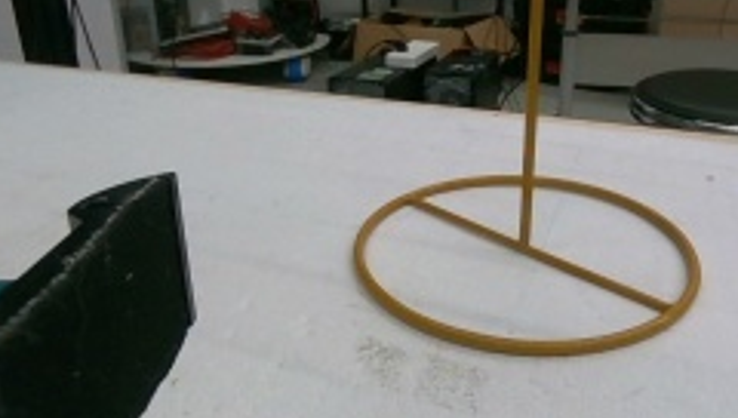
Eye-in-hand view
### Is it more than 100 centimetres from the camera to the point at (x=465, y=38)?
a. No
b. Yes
b.

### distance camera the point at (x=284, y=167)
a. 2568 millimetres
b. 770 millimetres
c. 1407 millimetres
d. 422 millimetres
d.

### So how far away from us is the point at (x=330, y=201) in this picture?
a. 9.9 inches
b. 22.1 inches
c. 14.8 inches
c.

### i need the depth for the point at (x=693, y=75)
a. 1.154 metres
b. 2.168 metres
a.

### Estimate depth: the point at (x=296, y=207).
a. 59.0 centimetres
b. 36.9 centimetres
b.

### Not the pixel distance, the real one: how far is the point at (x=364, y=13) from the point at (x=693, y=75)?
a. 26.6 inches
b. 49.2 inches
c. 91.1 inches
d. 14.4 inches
c.

